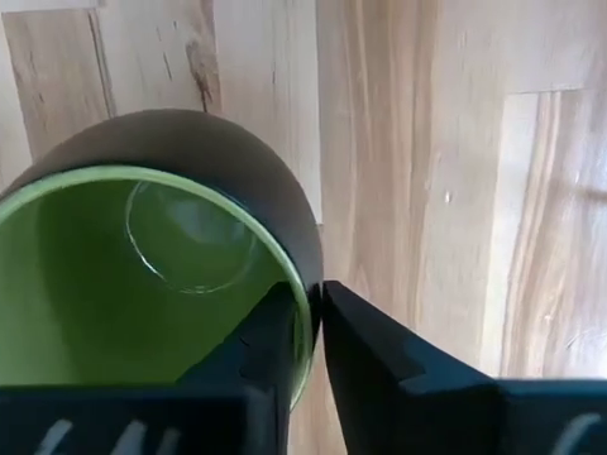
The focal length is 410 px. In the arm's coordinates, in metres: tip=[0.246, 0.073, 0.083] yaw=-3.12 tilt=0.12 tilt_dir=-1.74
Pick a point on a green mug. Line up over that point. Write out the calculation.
Green mug: at (125, 253)
Where the gripper would land: (290, 220)
Offset right in the picture ≈ -0.067 m
Offset up in the picture ≈ -0.004 m
Picture right, in the arm's axes = (cos(yaw), sin(yaw)) = (cos(-3.12), sin(-3.12)) = (-1.000, -0.022)
Picture up, in the arm's axes = (-sin(yaw), cos(yaw)) = (0.022, -1.000)
Move = offset right · picture right + offset up · picture up = -0.067 · (-1.000, -0.022) + (-0.004) · (0.022, -1.000) = (0.067, 0.005) m
Goal = tip + move = (0.246, 0.073) + (0.067, 0.005) = (0.313, 0.078) m
Distance to move = √(0.067² + 0.005²) = 0.067 m
Lined up already (within 0.02 m)? 0.067 ≥ 0.02, so no
